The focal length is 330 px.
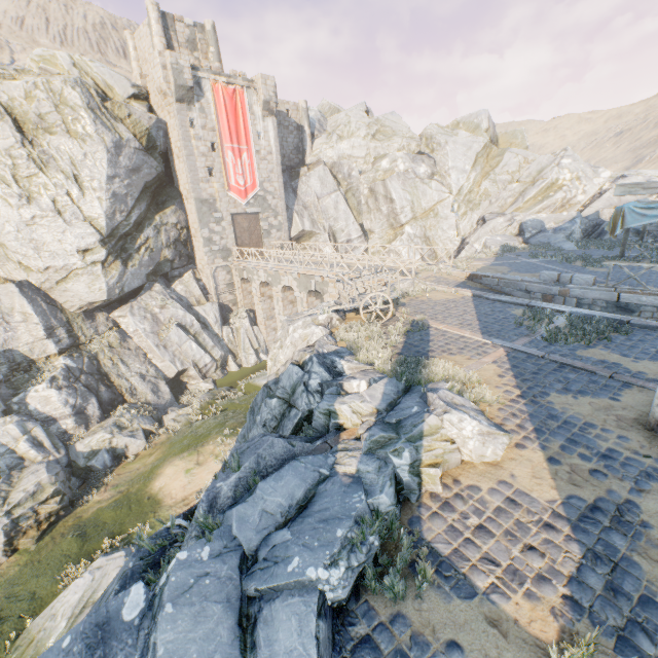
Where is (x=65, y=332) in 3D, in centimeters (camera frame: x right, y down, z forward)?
(-1686, 23, 2103)

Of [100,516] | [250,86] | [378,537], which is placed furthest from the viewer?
[250,86]

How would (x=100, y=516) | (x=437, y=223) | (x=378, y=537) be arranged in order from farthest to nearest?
1. (x=437, y=223)
2. (x=100, y=516)
3. (x=378, y=537)

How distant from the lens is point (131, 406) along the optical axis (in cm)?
2105

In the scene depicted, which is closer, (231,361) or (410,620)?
(410,620)

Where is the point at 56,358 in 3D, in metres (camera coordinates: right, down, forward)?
(-16.54, 1.78, 19.94)

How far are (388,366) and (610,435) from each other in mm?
4240

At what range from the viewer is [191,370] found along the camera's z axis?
25.2m

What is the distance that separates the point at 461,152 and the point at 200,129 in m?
25.4

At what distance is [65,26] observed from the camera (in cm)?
6744

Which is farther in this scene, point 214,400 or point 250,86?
point 250,86

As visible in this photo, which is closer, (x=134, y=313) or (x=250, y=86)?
(x=134, y=313)

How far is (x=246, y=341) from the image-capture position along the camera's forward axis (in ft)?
93.6

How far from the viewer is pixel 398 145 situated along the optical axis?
120 feet

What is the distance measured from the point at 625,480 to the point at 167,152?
32569 mm

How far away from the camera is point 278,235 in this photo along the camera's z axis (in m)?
32.3

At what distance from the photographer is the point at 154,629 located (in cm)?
320

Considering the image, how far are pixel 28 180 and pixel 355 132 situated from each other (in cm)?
2972

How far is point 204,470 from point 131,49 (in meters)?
37.0

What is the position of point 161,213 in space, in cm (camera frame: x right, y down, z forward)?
(-1312, -908, 2583)

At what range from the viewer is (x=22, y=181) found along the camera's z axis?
1995cm

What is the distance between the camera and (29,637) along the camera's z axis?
33.6 ft

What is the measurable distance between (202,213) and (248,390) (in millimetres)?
15009
